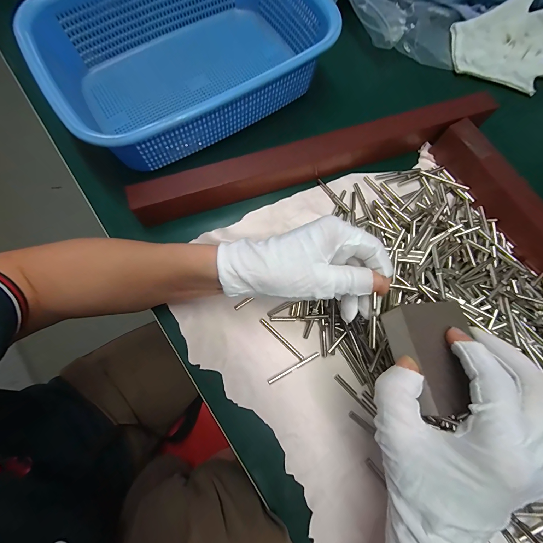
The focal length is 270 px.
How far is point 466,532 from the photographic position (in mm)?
138

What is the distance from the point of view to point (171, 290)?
22.2cm

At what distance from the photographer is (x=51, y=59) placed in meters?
0.296

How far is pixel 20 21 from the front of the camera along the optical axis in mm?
257

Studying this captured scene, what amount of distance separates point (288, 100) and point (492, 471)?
0.360m

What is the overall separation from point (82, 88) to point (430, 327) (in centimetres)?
45.4

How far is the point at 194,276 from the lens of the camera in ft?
0.673

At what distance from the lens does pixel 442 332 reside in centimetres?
17.7

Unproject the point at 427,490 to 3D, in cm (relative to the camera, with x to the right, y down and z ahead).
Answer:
(8.4, 11.8, 14.4)

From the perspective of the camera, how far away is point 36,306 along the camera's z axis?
0.223 metres

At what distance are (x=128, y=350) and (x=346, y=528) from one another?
375 mm

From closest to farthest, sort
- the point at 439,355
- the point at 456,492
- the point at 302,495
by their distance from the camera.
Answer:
the point at 456,492 < the point at 439,355 < the point at 302,495

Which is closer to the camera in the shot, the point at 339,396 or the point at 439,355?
the point at 439,355

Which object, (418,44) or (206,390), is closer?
(206,390)

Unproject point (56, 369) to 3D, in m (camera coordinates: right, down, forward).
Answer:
(-0.334, 0.152, 0.412)

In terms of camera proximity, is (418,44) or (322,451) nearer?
(322,451)

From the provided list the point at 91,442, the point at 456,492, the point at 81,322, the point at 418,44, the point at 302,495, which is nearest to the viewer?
the point at 456,492

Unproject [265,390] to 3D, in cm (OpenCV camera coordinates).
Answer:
(-0.5, 10.9, 24.3)

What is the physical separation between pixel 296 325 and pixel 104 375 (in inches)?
12.92

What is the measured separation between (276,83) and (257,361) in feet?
0.925

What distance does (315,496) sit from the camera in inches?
8.75

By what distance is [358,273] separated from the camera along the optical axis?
0.639 feet

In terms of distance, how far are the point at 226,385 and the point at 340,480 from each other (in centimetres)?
12.6
